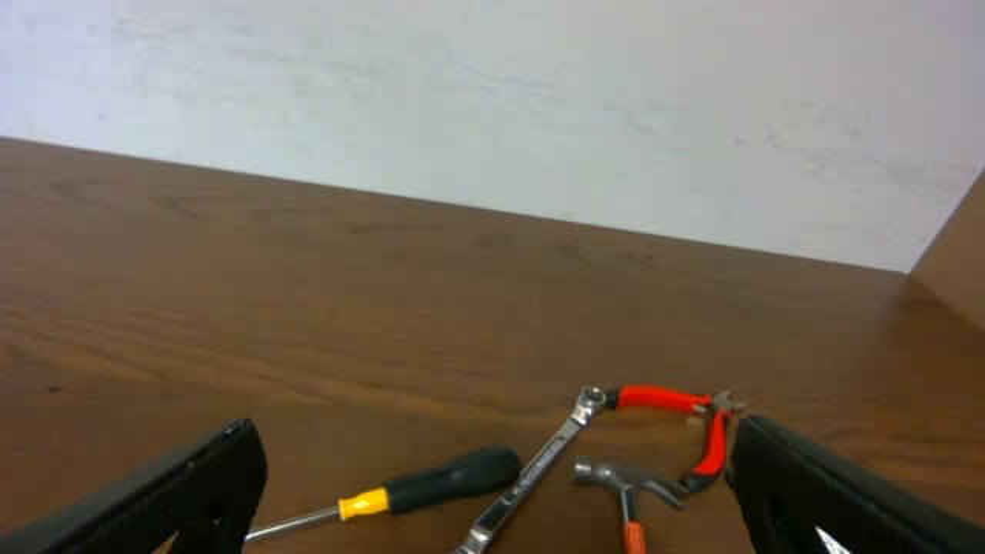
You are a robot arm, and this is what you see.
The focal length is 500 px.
**Question:** I need the approach-axis distance from the fingertips to the silver wrench.
**Answer:** 0.21m

**Question:** Robot: what's my move to the screwdriver in my own frame, on all axes?
**Answer:** left by 0.00m, down by 0.14m, forward by 0.13m

**Question:** how far the hammer from gripper fingers
**Answer:** 0.22m

**Question:** Lateral offset direction of the silver wrench relative to the TCP: left or right?
**Answer:** right

